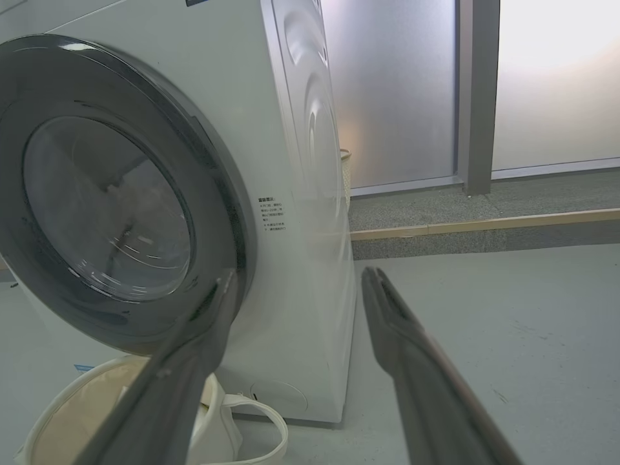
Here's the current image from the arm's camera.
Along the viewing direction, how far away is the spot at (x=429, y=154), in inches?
about 51.1 inches
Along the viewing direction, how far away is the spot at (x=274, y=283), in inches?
about 18.7 inches
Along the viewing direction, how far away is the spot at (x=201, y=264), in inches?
about 18.2 inches
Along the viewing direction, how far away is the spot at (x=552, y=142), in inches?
about 47.7 inches
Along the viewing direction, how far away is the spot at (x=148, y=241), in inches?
about 20.9 inches
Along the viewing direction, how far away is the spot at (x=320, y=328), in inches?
about 19.7 inches
